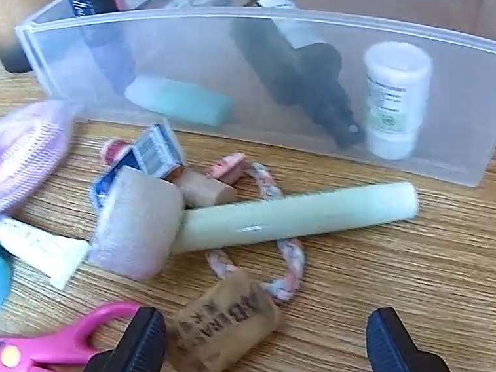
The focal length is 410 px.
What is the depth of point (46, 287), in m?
0.16
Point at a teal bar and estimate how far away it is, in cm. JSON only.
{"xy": [180, 100], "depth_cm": 19.8}
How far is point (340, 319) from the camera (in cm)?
13.8
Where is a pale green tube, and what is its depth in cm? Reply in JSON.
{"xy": [305, 211], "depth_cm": 15.1}
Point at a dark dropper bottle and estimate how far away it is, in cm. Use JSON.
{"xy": [298, 64], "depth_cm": 15.5}
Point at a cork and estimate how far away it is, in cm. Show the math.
Pixel: (223, 329)
Edge pixels: (197, 298), (240, 357)
Apparent size = sqrt((240 - 197)**2 + (357 - 298)**2) = 73 px
Real size ~ 2.4 cm
Distance from the camera = focal length * real size / apparent size = 410 * 2.4 / 73 = 13.5 cm
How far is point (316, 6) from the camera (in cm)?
28.0
